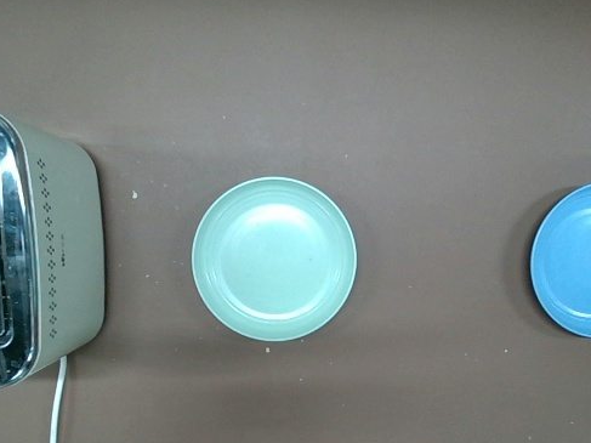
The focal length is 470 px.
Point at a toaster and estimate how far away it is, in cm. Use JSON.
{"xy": [34, 177], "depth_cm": 41.6}
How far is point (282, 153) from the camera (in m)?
0.578
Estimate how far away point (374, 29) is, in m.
0.565
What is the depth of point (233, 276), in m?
0.585
